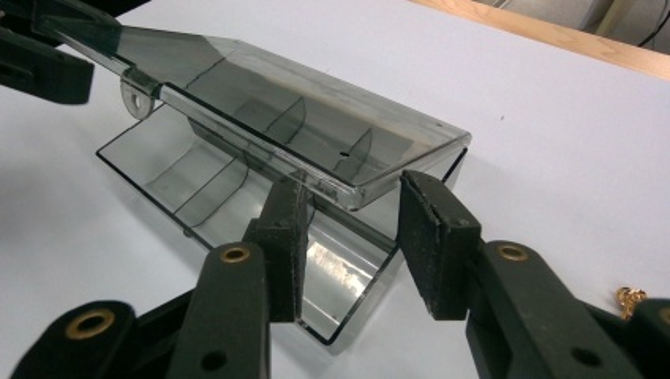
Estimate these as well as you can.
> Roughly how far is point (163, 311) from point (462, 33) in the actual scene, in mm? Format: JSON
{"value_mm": 343}
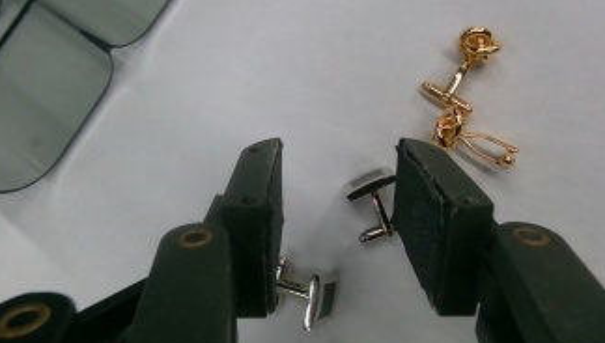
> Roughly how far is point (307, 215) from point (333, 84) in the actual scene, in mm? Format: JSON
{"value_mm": 45}
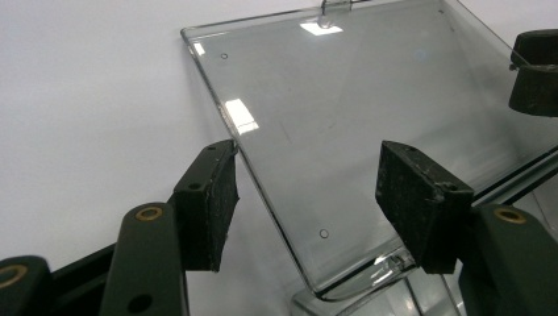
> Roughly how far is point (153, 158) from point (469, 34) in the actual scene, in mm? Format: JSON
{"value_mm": 223}
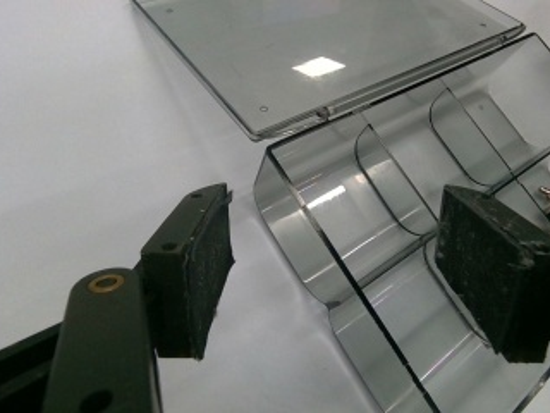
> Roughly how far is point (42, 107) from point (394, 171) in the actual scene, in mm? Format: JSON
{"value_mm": 171}
